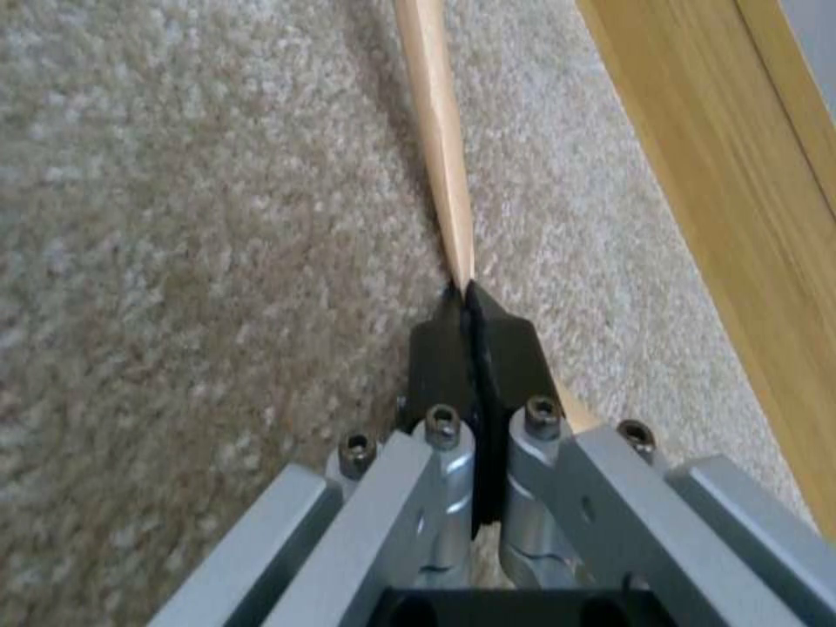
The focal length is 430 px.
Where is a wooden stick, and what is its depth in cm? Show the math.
Pixel: (422, 37)
Opposite edges: (422, 148), (461, 141)
Size in the image = √((461 - 422)² + (148 - 141)²) = 40 px
True size ≈ 1.2 cm
Distance from the camera = focal length · true size / size in the image = 430 · 1.2 / 40 = 12.9 cm
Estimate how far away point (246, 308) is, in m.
0.088
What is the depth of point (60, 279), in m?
0.070
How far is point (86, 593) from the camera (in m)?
0.061
